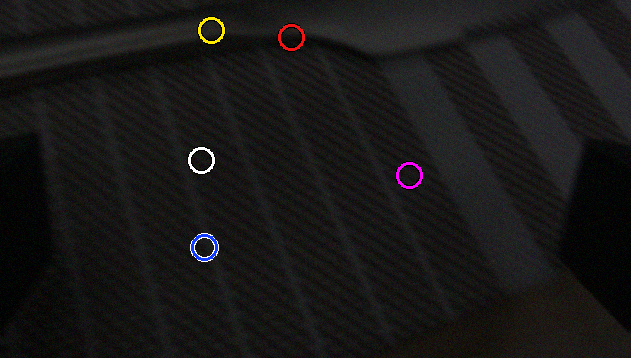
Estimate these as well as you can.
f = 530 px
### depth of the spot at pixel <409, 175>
4.5 inches

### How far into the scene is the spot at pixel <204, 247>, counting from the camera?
4.0 inches

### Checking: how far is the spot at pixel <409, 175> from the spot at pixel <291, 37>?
1.6 inches

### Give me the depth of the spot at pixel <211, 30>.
4.5 inches

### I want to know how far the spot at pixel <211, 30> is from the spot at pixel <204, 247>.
1.9 inches

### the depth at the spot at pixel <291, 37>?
4.7 inches

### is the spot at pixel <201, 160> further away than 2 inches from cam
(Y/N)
Y

